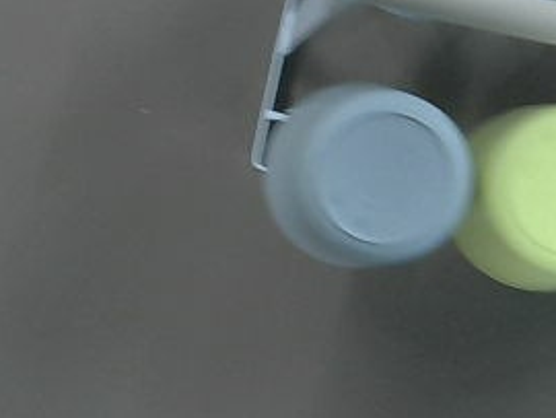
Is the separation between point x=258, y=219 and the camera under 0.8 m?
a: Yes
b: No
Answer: a
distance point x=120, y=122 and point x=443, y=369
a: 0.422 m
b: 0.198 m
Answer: b
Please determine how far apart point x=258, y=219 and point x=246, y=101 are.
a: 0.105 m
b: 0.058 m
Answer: b
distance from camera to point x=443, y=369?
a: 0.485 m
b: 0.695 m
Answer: a
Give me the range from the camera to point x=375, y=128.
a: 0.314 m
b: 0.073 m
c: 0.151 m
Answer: a
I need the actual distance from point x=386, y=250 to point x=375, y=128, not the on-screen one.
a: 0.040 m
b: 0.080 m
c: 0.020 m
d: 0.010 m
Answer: a
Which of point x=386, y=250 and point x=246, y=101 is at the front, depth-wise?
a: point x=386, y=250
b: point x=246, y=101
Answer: a
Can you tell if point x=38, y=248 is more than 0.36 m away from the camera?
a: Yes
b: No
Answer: a
